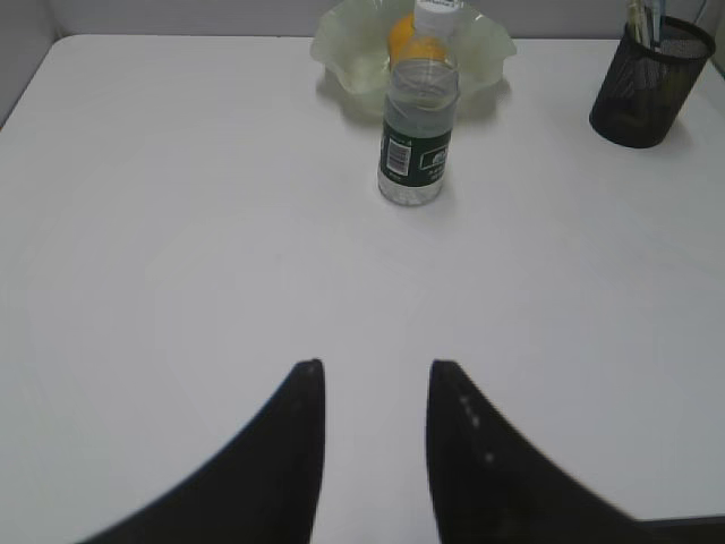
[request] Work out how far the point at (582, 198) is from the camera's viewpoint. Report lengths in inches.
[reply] Around 20.0 in
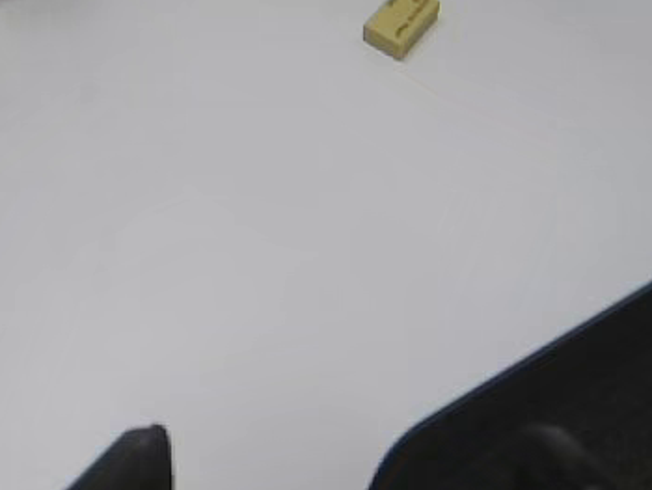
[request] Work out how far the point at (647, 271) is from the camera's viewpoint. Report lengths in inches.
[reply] Around 14.2 in
